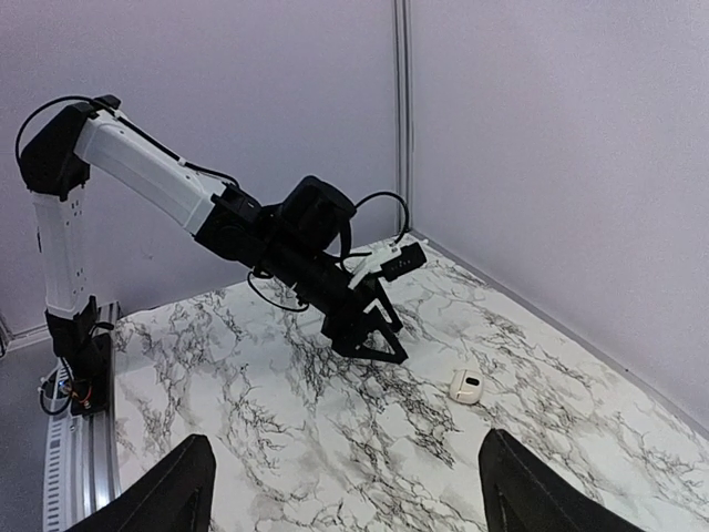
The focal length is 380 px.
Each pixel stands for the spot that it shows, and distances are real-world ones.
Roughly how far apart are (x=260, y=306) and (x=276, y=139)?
1.125 feet

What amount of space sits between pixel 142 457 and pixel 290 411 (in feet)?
0.705

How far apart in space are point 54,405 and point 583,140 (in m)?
0.943

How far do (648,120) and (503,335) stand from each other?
0.404 meters

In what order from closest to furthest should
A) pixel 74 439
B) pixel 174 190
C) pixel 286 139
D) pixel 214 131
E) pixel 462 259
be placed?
pixel 174 190 < pixel 74 439 < pixel 214 131 < pixel 286 139 < pixel 462 259

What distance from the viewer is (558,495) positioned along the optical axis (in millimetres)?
58

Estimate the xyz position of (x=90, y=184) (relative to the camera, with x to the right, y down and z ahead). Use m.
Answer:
(-0.491, -0.152, 0.613)

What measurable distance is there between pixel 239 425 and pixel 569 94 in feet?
2.233

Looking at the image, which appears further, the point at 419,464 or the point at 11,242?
the point at 11,242

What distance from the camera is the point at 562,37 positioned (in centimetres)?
45.0

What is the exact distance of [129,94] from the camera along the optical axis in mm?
577

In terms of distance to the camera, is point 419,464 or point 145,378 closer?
point 419,464

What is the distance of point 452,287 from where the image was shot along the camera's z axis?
0.719 meters

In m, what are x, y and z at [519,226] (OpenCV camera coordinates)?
(0.323, -0.069, 0.659)

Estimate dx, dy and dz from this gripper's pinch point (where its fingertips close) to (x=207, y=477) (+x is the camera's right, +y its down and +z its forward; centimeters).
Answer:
(-3.9, 0.7, -0.5)

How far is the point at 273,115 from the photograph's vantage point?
73.2 centimetres

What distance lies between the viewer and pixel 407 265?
0.439 metres

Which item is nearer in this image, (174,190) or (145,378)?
(174,190)

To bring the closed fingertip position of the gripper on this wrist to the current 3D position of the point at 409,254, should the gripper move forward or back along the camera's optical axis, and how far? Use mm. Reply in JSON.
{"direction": "forward", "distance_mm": 341}

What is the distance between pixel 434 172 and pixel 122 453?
0.811m

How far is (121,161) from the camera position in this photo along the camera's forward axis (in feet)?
1.180

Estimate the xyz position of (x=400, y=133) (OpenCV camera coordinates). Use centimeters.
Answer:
(13.5, -31.7, 88.9)

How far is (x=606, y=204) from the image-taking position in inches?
18.88

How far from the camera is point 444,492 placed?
0.365 metres

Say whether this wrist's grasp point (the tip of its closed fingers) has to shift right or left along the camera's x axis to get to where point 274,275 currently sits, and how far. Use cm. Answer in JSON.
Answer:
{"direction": "left", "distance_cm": 8.5}

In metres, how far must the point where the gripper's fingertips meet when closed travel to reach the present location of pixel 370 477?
0.357

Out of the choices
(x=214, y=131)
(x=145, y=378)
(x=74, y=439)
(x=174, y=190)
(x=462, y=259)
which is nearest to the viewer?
(x=174, y=190)
